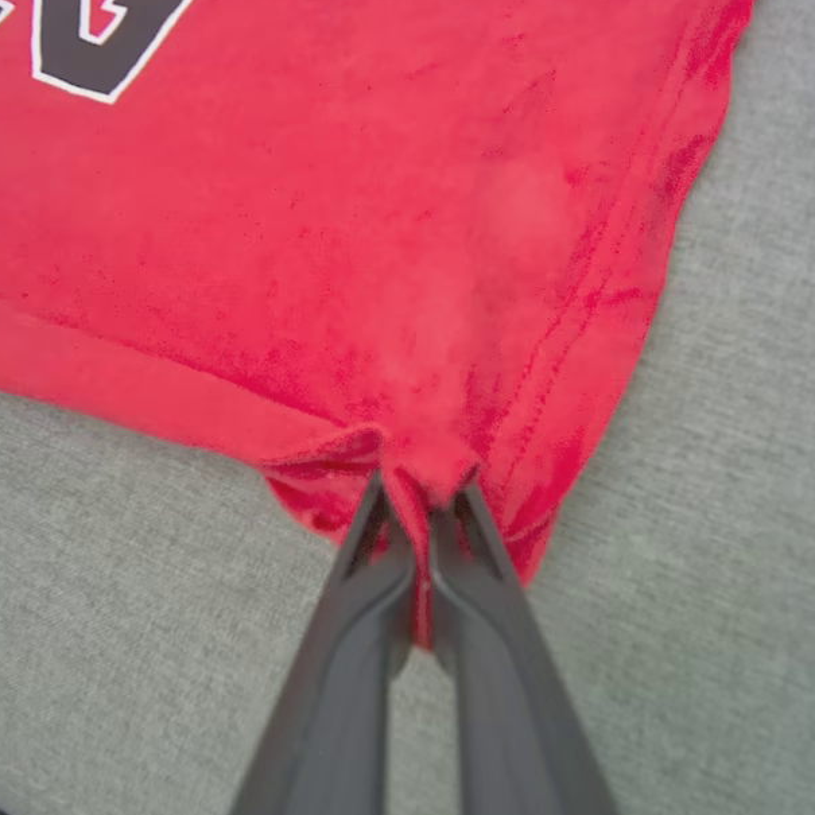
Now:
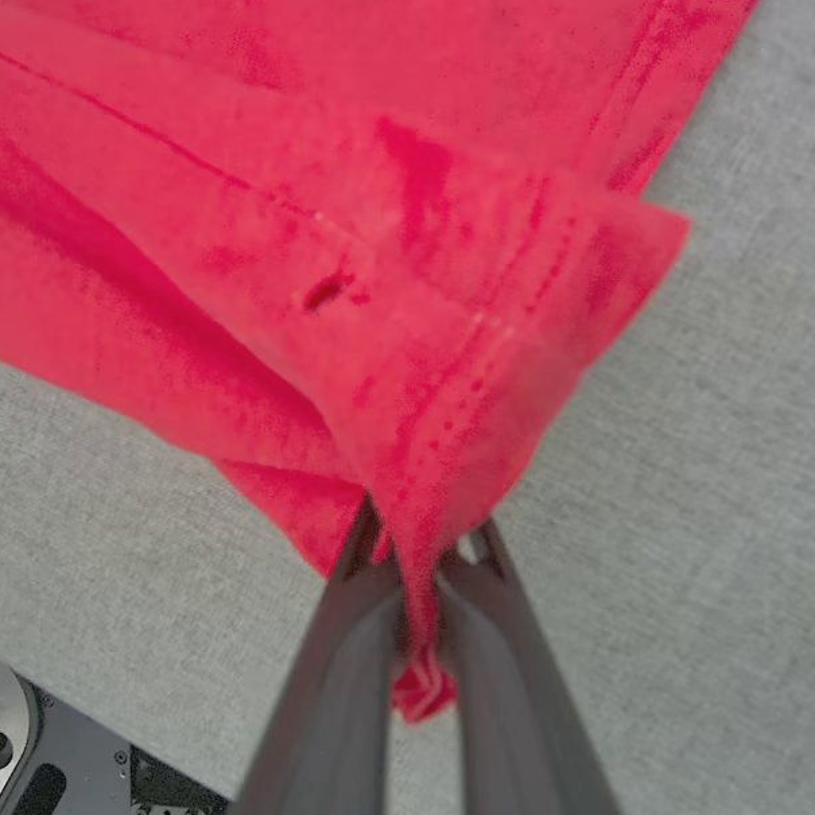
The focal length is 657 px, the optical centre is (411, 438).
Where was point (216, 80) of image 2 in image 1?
[337, 102]
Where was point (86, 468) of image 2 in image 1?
[180, 482]
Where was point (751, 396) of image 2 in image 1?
out of view
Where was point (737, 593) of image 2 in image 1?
out of view
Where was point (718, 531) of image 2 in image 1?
out of view
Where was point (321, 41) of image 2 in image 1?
[430, 72]
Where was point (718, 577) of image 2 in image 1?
out of view
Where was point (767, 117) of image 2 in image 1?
out of view
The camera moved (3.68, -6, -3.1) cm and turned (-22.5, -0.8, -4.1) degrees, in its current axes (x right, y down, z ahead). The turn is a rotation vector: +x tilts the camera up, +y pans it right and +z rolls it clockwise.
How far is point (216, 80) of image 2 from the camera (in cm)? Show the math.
Match in image 1: (337, 102)
Lens distortion: small
Corrected for the turn = (337, 102) rotated by (22.5, 0.8, 4.1) degrees = (365, -339)
Parallax in y = -339 - 80 = -419 px
Pixels from centre = -339 - 438 = -777 px
Depth = (focal length * move down - pixels from centre * move ahead) / parallax = (657 * (-6) - (-777) * (-3.1)) / (-419) = (-3942 - 2408.7) / (-419) = -6350.7 / (-419) = 15.2 cm
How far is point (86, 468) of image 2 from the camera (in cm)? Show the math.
Match in image 1: (180, 482)
Lens distortion: small
Corrected for the turn = (180, 482) rotated by (22.5, 0.8, 4.1) degrees = (184, 199)
Parallax in y = 199 - 468 = -269 px
Pixels from centre = 199 - 438 = -239 px
Depth = (focal length * move down - pixels from centre * move ahead) / parallax = (657 * (-6) - (-239) * (-3.1)) / (-269) = (-3942 - 740.9) / (-269) = -4682.9 / (-269) = 17.4 cm
